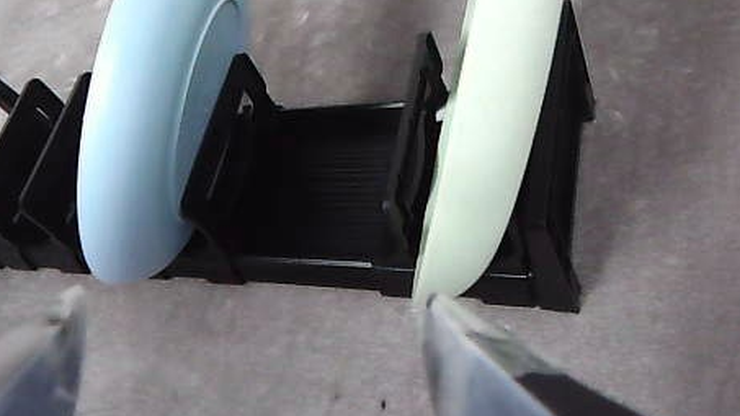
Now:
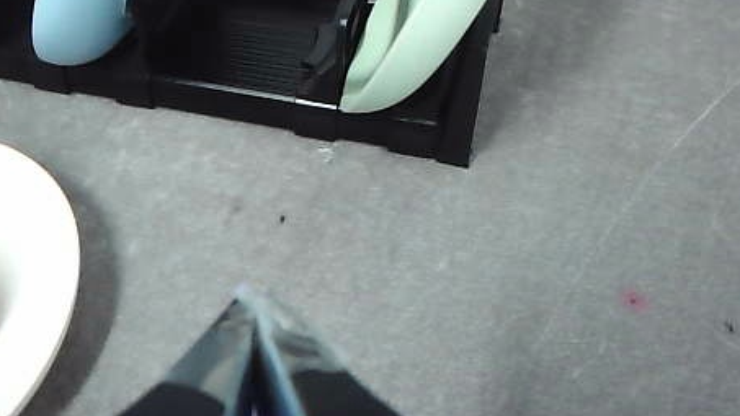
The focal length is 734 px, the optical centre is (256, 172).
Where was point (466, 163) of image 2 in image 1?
[576, 307]
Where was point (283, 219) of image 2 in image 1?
[384, 404]
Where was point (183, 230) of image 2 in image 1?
out of view
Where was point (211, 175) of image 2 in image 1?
[307, 357]
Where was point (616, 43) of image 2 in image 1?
out of view
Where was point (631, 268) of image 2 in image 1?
out of view
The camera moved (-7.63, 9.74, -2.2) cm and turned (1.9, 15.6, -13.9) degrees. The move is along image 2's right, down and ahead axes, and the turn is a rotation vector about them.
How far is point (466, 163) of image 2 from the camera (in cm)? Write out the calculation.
Same point in image 1: (576, 307)
Lens distortion: small
Without the rotation = (576, 307) rotated by (-1.9, -15.6, 13.9) degrees = (321, 367)
Shift in y = 367 − 163 = 204 px
Pixels from centre = 367 − 172 = 195 px
Depth = (focal length × move down − pixels from centre × move ahead) ÷ shift = (734 × 9.74 − 195 × (-2.2)) ÷ 204 = (7149.16 − (-429)) ÷ 204 = 7578.16 ÷ 204 = 37.1 cm
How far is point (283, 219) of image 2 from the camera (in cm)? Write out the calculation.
Same point in image 1: (384, 404)
Lens distortion: small
Without the rotation = (384, 404) rotated by (-1.9, -15.6, 13.9) degrees = (122, 431)
Shift in y = 431 − 219 = 212 px
Pixels from centre = 431 − 172 = 259 px
Depth = (focal length × move down − pixels from centre × move ahead) ÷ shift = (734 × 9.74 − 259 × (-2.2)) ÷ 212 = (7149.16 − (-569.8)) ÷ 212 = 7718.96 ÷ 212 = 36.4 cm
